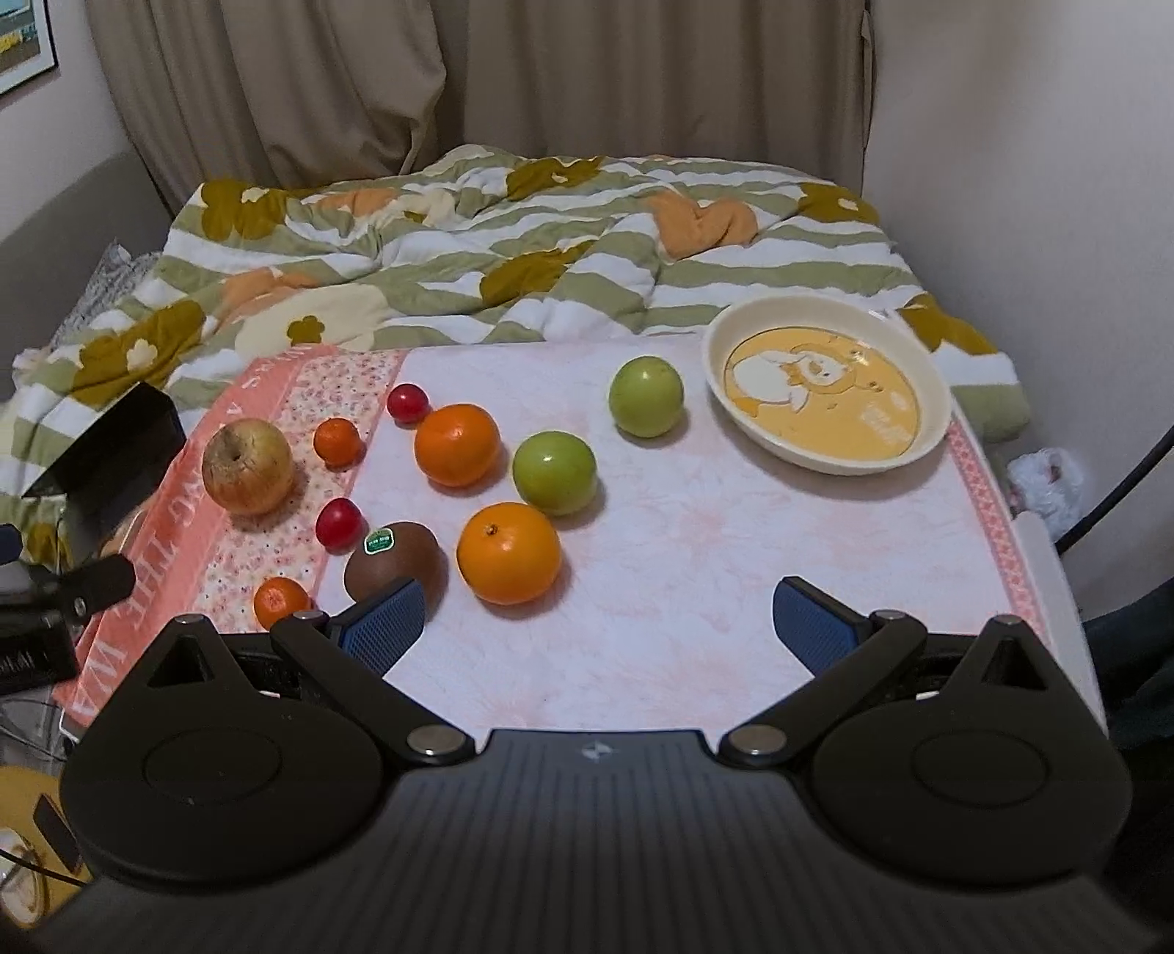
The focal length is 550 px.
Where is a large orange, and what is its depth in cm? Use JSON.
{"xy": [507, 551], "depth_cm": 28.2}
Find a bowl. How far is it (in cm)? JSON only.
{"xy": [837, 392], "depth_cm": 40.1}
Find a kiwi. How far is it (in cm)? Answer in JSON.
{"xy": [393, 551], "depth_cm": 28.9}
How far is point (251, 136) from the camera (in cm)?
114.4
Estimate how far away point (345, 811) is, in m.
0.04
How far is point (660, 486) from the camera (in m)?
0.36
